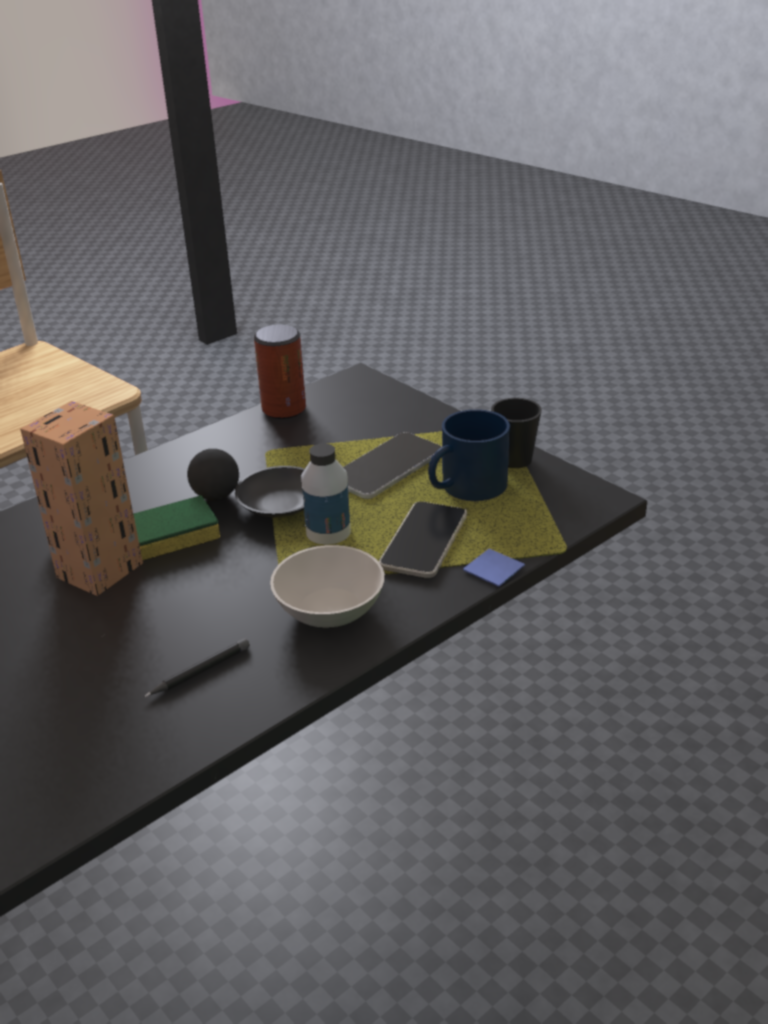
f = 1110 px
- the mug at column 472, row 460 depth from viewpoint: 1.37 m
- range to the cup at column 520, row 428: 1.43 m
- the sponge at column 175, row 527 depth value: 1.34 m
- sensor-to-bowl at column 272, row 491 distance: 1.44 m
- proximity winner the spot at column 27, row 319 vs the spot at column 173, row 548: the spot at column 173, row 548
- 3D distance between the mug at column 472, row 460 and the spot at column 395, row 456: 0.15 m
